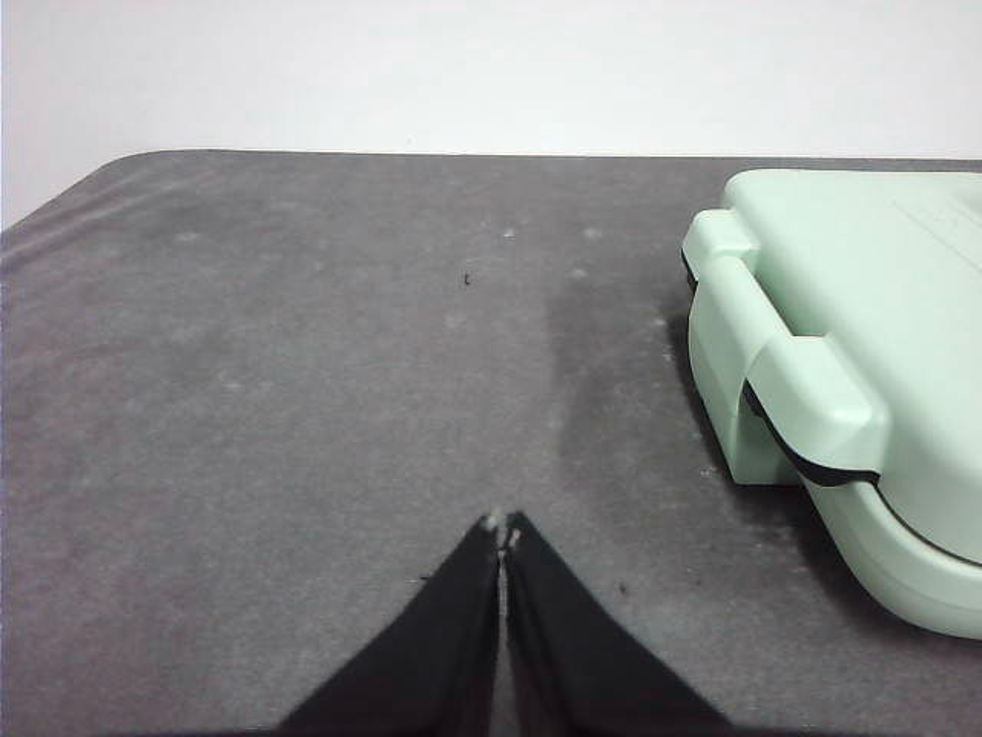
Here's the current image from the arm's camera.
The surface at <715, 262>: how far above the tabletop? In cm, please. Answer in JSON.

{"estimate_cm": 7.0}

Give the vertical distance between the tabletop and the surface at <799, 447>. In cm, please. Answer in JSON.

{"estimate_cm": 6.2}

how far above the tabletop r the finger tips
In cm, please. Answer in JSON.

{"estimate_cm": 11.3}

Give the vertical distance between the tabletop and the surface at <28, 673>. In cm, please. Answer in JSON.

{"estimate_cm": 0.0}

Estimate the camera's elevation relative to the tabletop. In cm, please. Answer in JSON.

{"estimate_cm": 20.7}

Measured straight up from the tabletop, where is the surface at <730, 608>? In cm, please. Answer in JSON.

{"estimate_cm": 0.0}

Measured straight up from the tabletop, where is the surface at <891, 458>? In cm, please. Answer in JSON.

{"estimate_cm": 6.9}

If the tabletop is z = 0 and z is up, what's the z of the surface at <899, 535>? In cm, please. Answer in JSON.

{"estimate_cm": 5.3}

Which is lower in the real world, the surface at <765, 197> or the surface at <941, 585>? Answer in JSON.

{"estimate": "surface at <941, 585>"}

